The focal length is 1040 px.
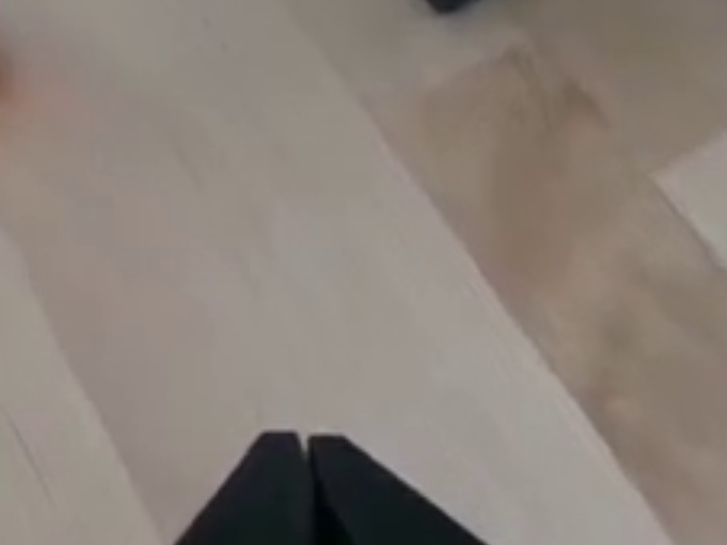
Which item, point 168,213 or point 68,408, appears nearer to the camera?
point 68,408

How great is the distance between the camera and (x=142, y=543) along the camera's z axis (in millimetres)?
220

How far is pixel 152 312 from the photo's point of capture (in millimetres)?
241

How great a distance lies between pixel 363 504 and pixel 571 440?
154mm

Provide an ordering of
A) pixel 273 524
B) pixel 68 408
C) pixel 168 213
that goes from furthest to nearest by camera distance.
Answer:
pixel 168 213
pixel 68 408
pixel 273 524

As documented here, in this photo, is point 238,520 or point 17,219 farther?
point 17,219

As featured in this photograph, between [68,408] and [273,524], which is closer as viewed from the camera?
[273,524]

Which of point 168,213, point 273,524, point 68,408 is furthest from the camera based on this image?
point 168,213

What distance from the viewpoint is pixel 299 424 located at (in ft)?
0.762

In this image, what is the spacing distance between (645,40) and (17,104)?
160 mm

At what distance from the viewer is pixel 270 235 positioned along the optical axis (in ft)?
0.821

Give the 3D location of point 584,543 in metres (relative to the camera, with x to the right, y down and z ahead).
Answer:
(0.045, 0.057, 0.225)

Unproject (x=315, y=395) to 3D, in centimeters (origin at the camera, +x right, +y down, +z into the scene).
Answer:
(-1.2, 2.8, 23.5)

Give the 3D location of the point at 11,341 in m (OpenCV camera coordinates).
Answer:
(-0.083, 0.016, 0.237)

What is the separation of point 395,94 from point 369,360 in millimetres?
71

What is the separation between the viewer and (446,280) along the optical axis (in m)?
0.247

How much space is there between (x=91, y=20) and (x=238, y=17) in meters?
0.040

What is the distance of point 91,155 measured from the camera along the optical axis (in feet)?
0.843

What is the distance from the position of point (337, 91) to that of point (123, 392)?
0.093 m

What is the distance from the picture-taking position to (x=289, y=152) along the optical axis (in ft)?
0.850

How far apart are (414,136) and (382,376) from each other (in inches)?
2.46

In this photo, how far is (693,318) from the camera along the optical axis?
0.806ft

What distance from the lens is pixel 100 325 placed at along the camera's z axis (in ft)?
0.784
